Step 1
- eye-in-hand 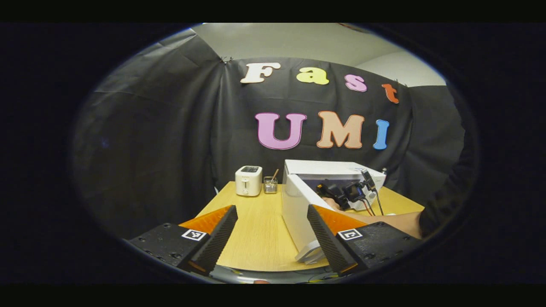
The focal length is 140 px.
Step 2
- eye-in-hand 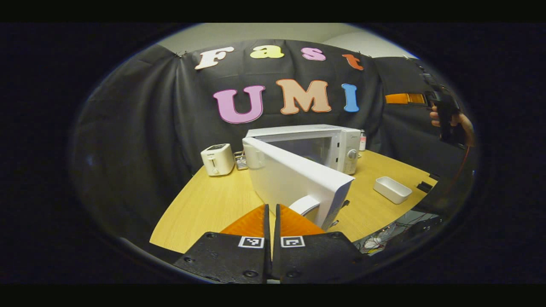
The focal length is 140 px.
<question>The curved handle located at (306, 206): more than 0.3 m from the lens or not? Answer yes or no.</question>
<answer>No</answer>
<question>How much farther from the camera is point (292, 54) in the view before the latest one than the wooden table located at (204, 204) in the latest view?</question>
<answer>0.295 m</answer>
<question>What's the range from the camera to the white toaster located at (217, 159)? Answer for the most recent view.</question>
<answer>Roughly 0.585 m</answer>
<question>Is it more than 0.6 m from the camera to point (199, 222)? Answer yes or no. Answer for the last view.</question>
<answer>No</answer>
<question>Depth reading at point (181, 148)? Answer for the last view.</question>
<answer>Roughly 0.754 m</answer>
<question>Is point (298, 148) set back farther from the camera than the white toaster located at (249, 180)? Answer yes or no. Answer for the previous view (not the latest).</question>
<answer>Yes</answer>
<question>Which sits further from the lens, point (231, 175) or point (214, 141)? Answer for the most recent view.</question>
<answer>Point (214, 141)</answer>
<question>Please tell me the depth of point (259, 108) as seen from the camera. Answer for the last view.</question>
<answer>Roughly 0.737 m</answer>
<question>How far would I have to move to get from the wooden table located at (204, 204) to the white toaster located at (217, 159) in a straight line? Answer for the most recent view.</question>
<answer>Roughly 0.261 m</answer>
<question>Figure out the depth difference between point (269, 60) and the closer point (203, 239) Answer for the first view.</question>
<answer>Roughly 0.640 m</answer>
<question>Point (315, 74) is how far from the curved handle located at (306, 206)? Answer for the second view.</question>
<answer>Roughly 0.881 m</answer>
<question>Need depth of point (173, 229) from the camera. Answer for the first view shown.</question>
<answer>Roughly 0.064 m</answer>
